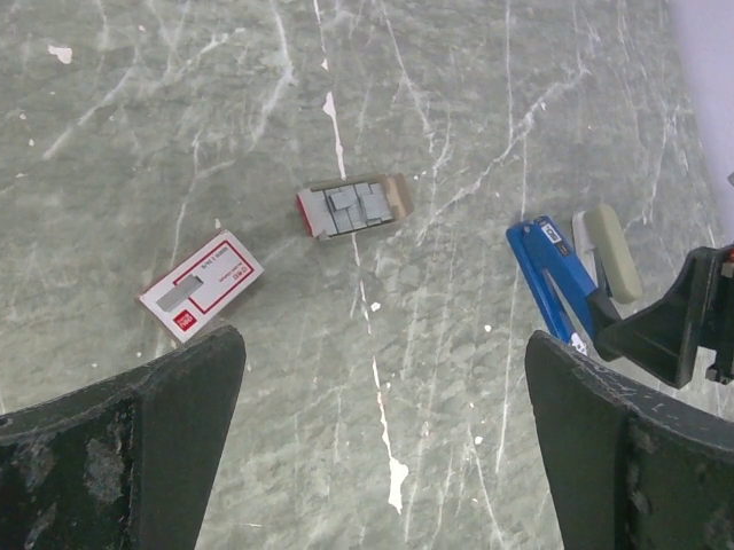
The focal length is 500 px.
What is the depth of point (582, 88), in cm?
59.0
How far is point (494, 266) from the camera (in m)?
0.458
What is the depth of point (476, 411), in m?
0.415
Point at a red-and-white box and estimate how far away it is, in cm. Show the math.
Position in the image: (192, 292)
Edges: (161, 320), (242, 246)
Apparent size = √((242 - 161)² + (320 - 246)²) = 110 px
Physical size ≈ 6.6 cm
Distance from the camera = focal length · physical size / apparent size = 500 · 6.6 / 110 = 30.0 cm
